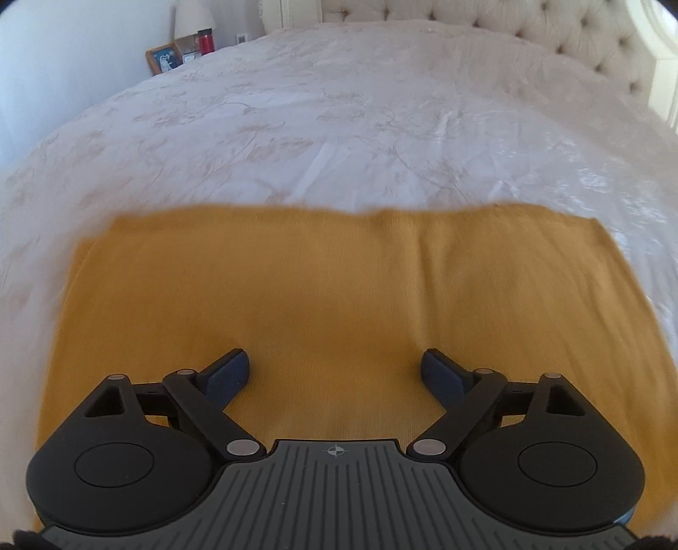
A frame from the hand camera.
[request] What depth does the camera see the surface at [418, 221] at (centimetres)?
[reply] ~20.8 cm.
[request] Which of these two is further from the camera: the surface at [396, 127], the surface at [484, 258]?
[reply] The surface at [396, 127].
[request] closer to camera: the surface at [359, 166] or the surface at [307, 131]?
[reply] The surface at [359, 166].
